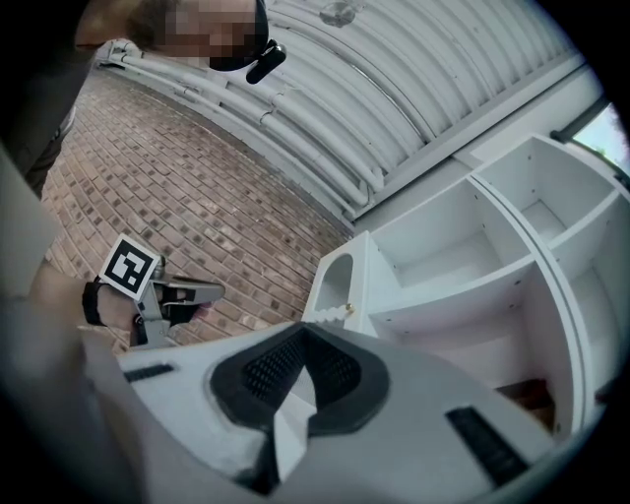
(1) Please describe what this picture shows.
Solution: The picture shows a wide-angle view past a gripper towards a white shelving unit on a brick-patterned surface, with a person wearing a dark cap and another gripping device bearing a black-and-white square marker nearby.
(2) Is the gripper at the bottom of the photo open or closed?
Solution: It appears to be partly open.
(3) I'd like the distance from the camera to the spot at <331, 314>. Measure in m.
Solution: 0.450 metres.
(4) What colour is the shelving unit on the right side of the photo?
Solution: The shelving unit is white.
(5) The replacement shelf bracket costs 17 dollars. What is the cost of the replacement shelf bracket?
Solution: The replacement shelf bracket costs 17 dollars.
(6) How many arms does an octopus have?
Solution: Eight arms
